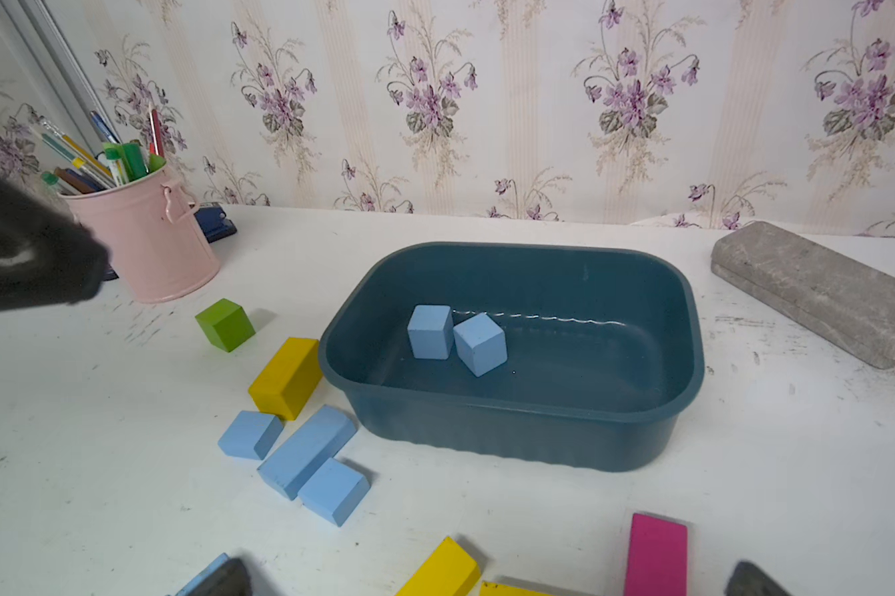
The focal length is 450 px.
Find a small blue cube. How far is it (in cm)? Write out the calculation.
Position in the image: (481, 338)
Opposite edges: (468, 319), (494, 367)
Size in the image = √((494 - 468)² + (367 - 319)²) = 55 px
True size ≈ 4.2 cm
Depth = focal length · true size / size in the image = 450 · 4.2 / 55 = 34.4 cm
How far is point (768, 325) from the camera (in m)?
0.379
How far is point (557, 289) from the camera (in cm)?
40.3
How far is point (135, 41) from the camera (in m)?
0.592
